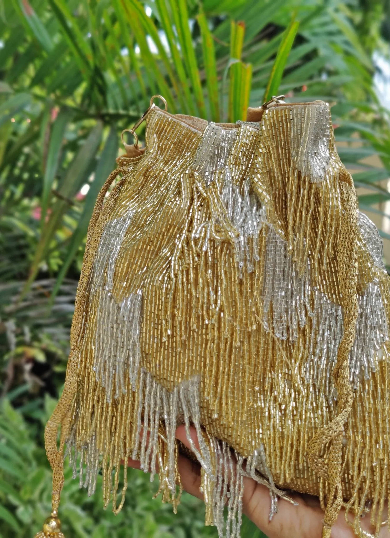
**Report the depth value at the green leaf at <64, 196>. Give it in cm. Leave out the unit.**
82.6

